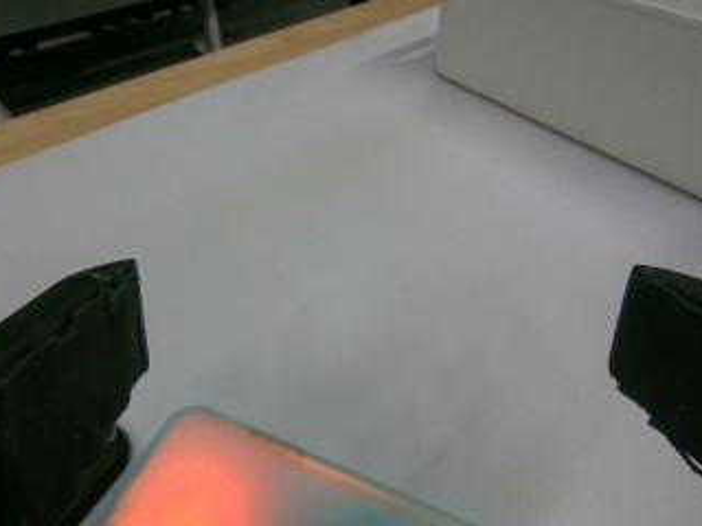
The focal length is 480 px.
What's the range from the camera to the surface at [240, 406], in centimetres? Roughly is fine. About 20 centimetres from the camera.
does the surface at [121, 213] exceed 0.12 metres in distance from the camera Yep
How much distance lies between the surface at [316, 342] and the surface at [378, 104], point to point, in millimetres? Around 221 millimetres.
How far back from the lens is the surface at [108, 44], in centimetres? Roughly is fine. About 184 centimetres.
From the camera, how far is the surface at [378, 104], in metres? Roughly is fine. It's roughly 0.37 metres from the lens.
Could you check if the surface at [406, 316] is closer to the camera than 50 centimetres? Yep
